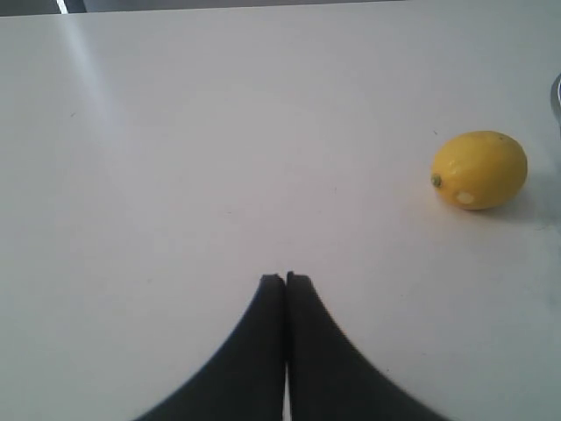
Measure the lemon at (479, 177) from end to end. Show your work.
Real size ≈ 5.5 cm
Edges: (479, 131), (479, 210)
Apparent size = 210 − 131 = 79 px
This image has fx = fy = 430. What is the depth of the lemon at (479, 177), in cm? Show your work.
Depth = focal length × real size / apparent size = 430 × 5.5 / 79 = 29.9 cm
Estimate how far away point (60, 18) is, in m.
0.66
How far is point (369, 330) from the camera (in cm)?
25.2
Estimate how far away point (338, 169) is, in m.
0.36
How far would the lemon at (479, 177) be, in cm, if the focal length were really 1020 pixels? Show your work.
Depth = focal length × real size / apparent size = 1020 × 5.5 / 79 = 71.0 cm
